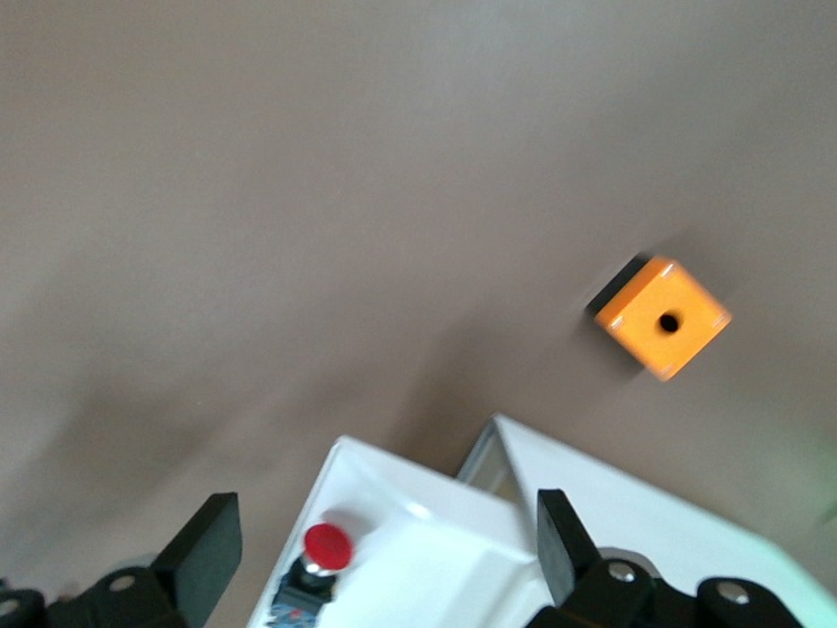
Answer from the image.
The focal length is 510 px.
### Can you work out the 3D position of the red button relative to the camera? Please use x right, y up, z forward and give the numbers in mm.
(-65, -158, 351)

